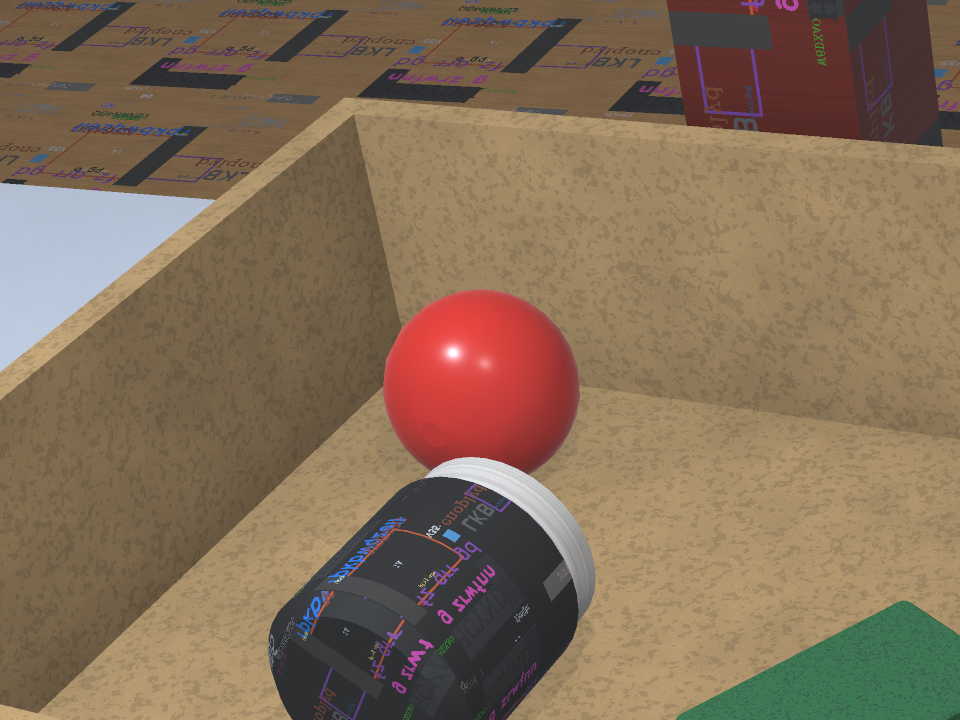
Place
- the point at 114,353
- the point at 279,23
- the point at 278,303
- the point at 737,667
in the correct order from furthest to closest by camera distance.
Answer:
the point at 279,23, the point at 278,303, the point at 114,353, the point at 737,667

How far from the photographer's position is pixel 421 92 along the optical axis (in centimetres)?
322.1

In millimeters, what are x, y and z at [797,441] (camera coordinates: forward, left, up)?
(1085, -123, -31)

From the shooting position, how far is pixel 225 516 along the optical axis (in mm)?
1100

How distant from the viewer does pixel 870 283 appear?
1.049 meters

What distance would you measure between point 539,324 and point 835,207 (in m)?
0.121

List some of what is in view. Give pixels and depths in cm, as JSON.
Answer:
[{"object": "jar", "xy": [438, 603], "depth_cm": 90.4}]

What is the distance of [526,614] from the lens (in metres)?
0.926

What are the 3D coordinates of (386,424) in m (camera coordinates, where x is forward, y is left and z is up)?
(1.154, 0.038, -0.026)

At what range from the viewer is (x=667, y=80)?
3125 mm

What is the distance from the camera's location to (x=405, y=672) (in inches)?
35.34

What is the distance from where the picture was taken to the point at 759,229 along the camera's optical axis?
1.064 meters

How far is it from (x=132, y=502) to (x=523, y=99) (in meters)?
2.138

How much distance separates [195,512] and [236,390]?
5.1 cm

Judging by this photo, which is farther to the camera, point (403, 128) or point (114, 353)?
point (403, 128)

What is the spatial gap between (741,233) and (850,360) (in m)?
0.064

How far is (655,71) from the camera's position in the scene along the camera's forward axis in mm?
3153
